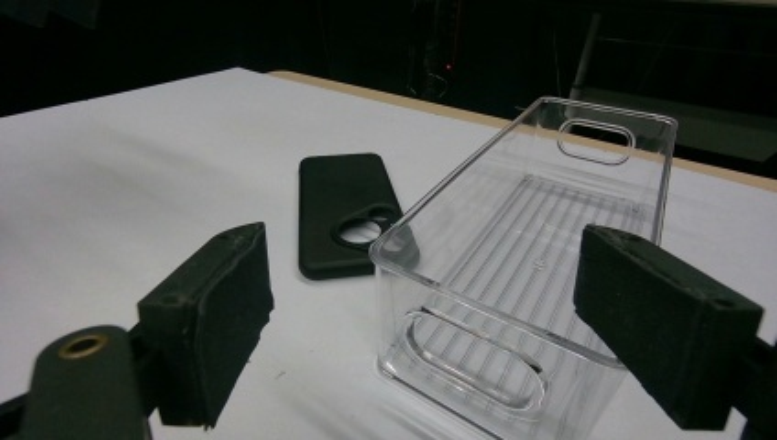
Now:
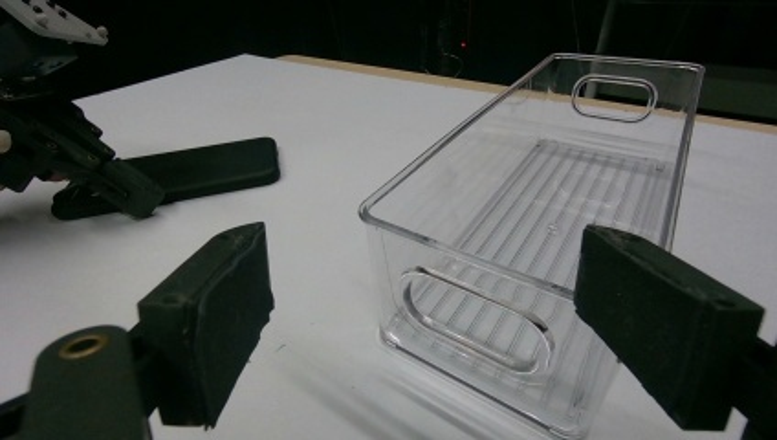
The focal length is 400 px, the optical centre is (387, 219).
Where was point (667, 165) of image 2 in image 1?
[642, 207]
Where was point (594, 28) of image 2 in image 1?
[573, 60]
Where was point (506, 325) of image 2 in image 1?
[498, 360]
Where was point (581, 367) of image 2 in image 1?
[571, 406]
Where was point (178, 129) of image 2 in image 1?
[171, 142]
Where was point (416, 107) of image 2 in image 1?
[408, 134]
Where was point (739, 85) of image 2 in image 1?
[703, 123]
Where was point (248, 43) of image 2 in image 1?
[239, 54]
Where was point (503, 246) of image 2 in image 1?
[492, 279]
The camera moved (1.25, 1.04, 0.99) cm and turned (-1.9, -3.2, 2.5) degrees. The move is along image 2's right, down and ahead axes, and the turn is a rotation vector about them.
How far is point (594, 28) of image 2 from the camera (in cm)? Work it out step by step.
Match in image 1: (573, 60)
Lens distortion: small
Without the rotation = (573, 60) rotated by (1.9, 3.2, -2.5) degrees = (596, 31)
Shift in y = 31 − 28 = 3 px, too small to triangulate
Estimated depth ≈ 157.6 cm
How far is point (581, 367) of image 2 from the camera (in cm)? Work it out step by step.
Match in image 1: (571, 406)
Lens distortion: small
Without the rotation = (571, 406) rotated by (1.9, 3.2, -2.5) degrees = (604, 386)
Shift in x = 604 − 581 = 23 px
Pixels from centre = 604 − 387 = 217 px
Depth = (focal length × move right − pixels from centre × move ahead) / shift = (400 × 1.25 − 217 × 0.99) / 23 = (500 − 214.83) / 23 = 285.17 / 23 = 12.4 cm
